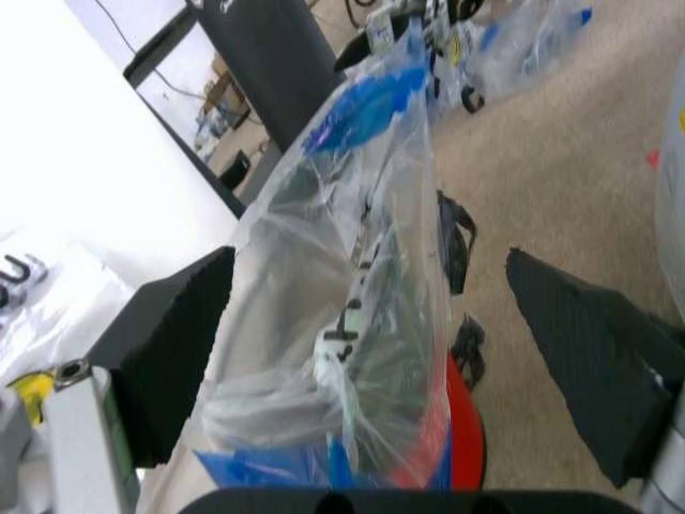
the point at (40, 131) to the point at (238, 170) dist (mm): 1616
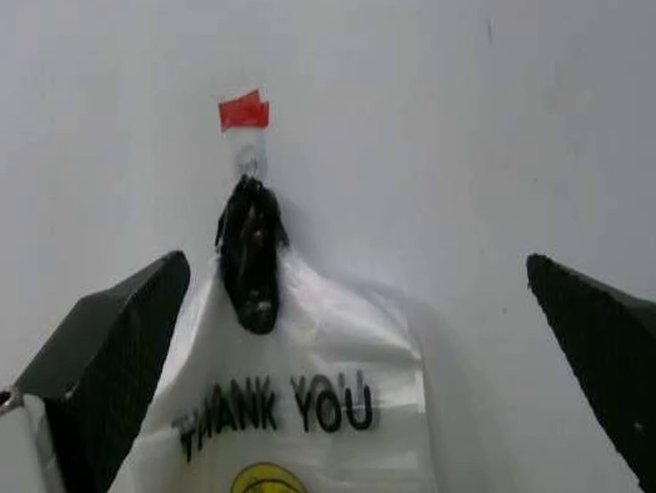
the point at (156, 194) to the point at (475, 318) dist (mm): 371
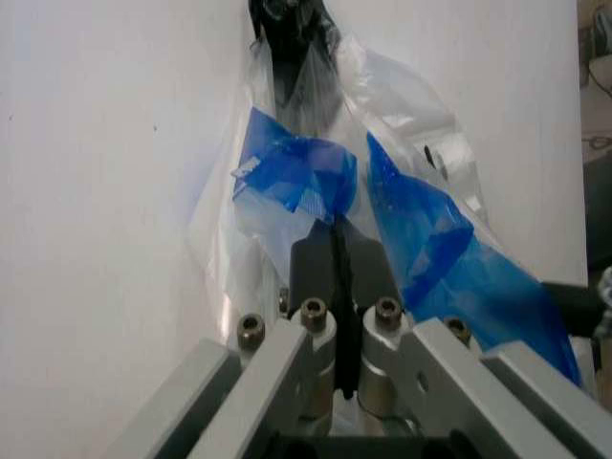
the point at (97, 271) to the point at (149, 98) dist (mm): 109
